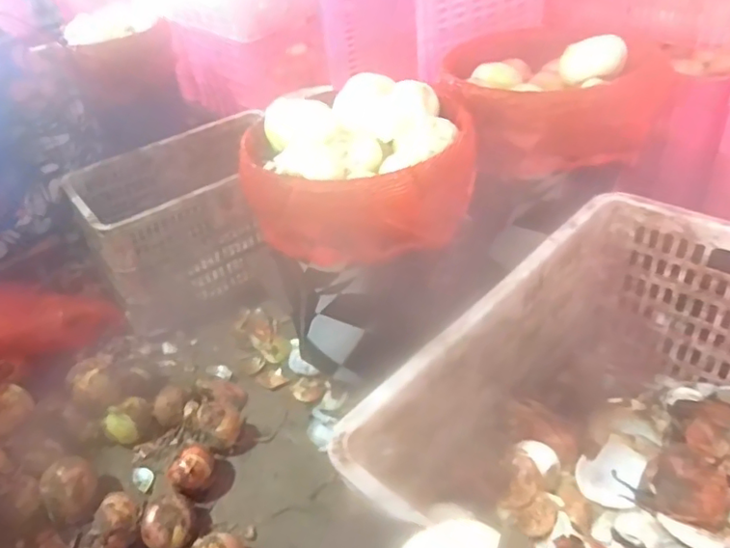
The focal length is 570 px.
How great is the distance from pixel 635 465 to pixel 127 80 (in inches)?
61.06

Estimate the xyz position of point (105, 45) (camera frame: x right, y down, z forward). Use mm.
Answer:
(-691, -608, 1476)

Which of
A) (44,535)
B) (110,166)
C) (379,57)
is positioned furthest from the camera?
(379,57)

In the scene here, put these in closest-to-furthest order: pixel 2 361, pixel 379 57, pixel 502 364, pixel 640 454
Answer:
pixel 640 454 < pixel 502 364 < pixel 2 361 < pixel 379 57

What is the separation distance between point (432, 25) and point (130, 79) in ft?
3.263

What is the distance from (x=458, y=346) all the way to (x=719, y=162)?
0.737 metres

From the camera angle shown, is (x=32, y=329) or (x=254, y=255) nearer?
(x=32, y=329)

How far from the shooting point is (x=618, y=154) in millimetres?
883

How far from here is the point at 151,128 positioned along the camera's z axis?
1.745m

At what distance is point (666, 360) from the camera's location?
81.7 cm

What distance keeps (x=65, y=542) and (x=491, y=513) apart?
0.651 m

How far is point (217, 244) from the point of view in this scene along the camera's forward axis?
122.9cm

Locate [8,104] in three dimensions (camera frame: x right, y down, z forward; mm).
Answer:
(-744, -353, 1140)

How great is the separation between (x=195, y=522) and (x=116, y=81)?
4.046 feet

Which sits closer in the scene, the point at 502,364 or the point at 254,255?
the point at 502,364

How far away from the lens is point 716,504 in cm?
59.9

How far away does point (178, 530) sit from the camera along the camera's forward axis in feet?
2.691

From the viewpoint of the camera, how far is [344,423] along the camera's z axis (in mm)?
513

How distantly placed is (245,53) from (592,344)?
1.293 metres

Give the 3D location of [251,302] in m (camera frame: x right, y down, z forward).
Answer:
(-0.251, 0.063, 1.246)

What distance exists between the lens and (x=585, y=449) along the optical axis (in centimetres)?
67.2

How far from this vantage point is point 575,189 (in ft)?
2.986

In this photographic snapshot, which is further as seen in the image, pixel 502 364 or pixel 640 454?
pixel 502 364
